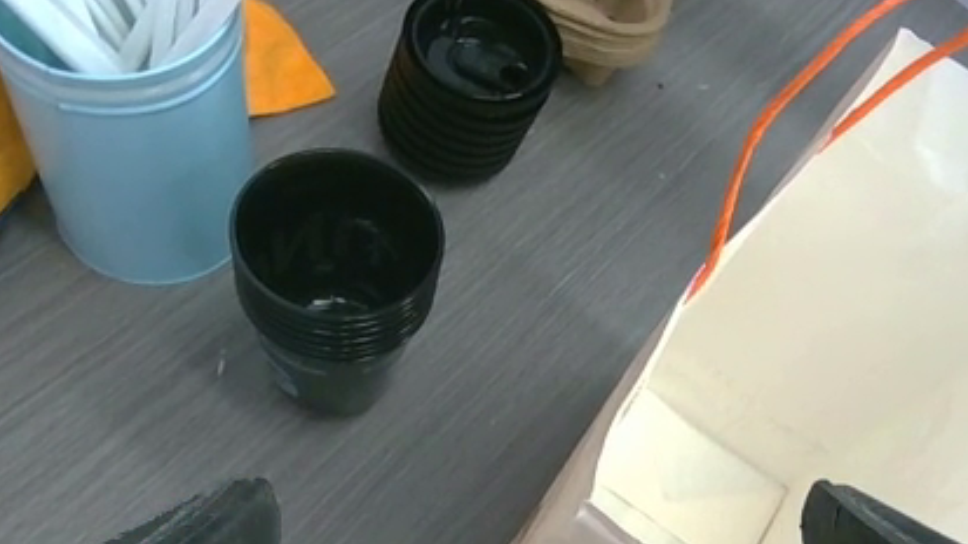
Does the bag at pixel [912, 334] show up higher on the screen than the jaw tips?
Yes.

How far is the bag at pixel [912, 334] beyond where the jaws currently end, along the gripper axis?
18.0 cm forward.

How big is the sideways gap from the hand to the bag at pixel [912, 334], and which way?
Close to 15.4 cm right.

